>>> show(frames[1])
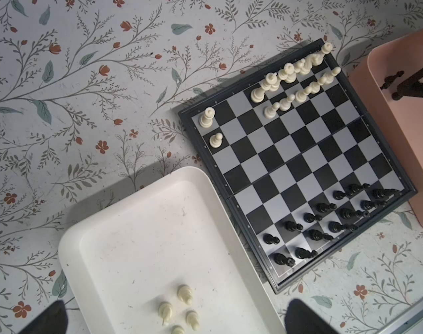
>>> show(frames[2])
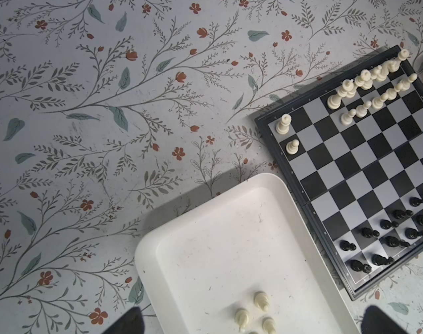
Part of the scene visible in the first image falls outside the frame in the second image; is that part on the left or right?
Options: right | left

right

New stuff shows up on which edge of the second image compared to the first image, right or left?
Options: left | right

left

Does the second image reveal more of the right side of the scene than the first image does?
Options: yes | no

no

